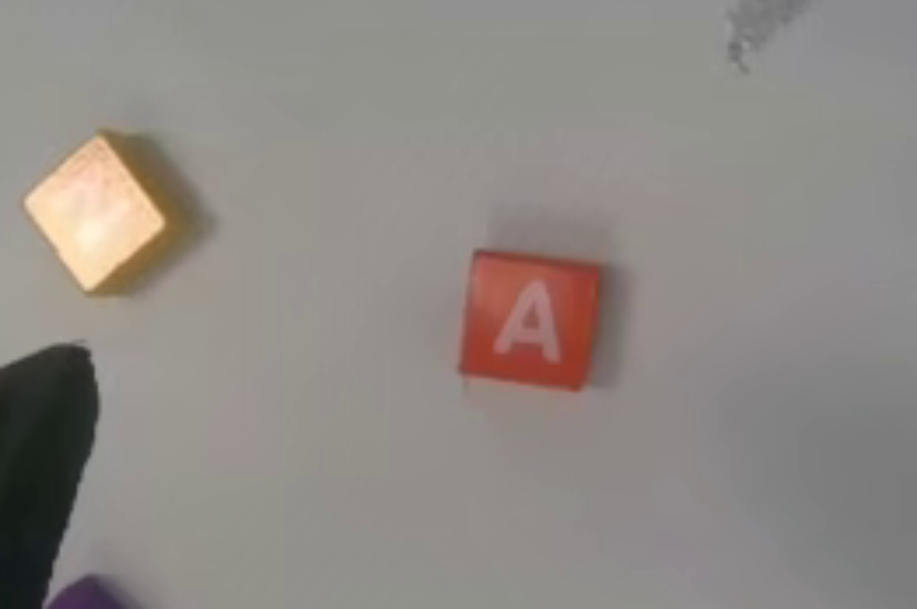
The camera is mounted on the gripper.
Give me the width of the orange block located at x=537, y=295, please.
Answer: about 0.029 meters
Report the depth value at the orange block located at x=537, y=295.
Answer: about 0.265 meters
